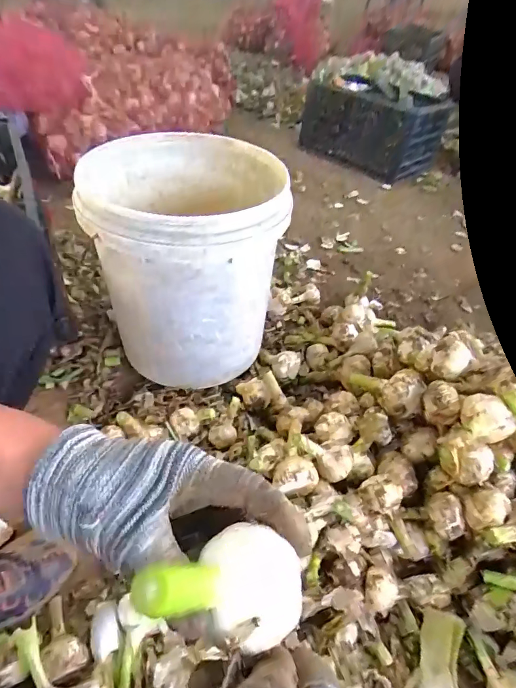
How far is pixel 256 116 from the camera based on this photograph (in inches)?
71.60

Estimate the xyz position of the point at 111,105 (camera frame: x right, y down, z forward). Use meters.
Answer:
(-0.392, -0.637, 1.087)

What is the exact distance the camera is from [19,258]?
0.333m

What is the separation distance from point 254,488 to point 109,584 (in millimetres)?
410

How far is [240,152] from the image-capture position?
0.662m

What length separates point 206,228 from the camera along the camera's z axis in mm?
480

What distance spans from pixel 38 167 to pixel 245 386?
2.673ft

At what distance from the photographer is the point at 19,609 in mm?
445

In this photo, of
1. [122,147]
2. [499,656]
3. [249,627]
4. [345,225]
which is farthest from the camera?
[345,225]

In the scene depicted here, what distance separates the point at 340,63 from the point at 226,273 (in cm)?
228.8

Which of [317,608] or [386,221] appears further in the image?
[386,221]

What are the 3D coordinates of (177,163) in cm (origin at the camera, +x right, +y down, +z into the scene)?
(-13.4, -30.2, 68.0)

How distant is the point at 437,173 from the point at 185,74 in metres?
0.951

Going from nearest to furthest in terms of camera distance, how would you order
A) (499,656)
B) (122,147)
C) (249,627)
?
(249,627) < (499,656) < (122,147)

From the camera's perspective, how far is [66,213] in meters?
1.054

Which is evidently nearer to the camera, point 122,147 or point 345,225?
point 122,147

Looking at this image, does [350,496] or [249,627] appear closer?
[249,627]

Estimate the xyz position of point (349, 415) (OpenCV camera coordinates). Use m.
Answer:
(0.139, 0.108, 0.616)

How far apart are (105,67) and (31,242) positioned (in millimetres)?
1143

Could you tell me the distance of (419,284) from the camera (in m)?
1.016

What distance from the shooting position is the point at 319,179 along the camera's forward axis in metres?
1.402

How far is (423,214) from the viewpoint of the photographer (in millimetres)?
1251

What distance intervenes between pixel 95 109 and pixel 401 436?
1.102 meters
